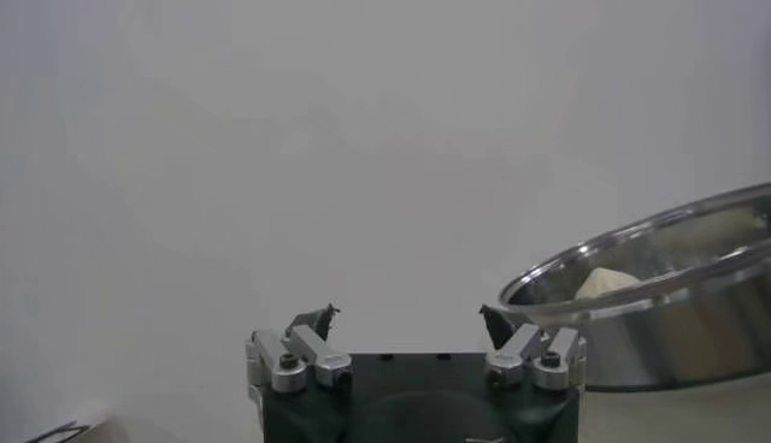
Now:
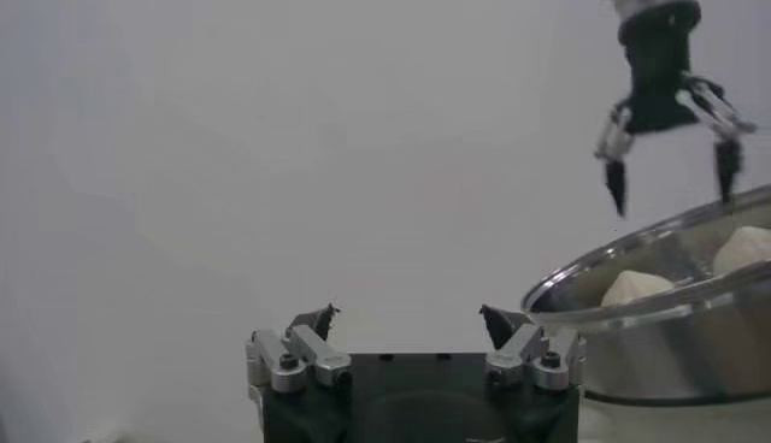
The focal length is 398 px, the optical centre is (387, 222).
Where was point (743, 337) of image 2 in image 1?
[695, 329]
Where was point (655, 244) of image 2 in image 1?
[627, 244]
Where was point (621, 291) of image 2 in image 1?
[592, 287]
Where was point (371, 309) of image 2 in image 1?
[354, 300]
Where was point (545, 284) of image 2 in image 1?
[522, 279]
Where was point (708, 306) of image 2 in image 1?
[667, 300]
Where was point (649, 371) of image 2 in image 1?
[613, 360]
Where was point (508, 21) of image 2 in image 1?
[497, 22]
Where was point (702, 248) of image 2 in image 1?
[669, 249]
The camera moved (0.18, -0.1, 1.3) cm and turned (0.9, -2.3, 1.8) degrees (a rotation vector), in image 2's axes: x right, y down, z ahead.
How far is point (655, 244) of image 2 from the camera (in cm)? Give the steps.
Match in image 1: (627, 244)
Lens distortion: small
Without the rotation = (627, 244) rotated by (-0.9, 2.3, -1.8) degrees = (650, 243)
Disparity in x = 650 - 655 = -5 px, too small to triangulate
Estimated depth: about 44.4 cm
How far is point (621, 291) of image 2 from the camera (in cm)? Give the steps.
Match in image 1: (592, 287)
Lens distortion: small
Without the rotation = (592, 287) rotated by (-0.9, 2.3, -1.8) degrees = (615, 288)
Disparity in x = 615 - 621 = -6 px, too small to triangulate
Estimated depth: about 40.5 cm
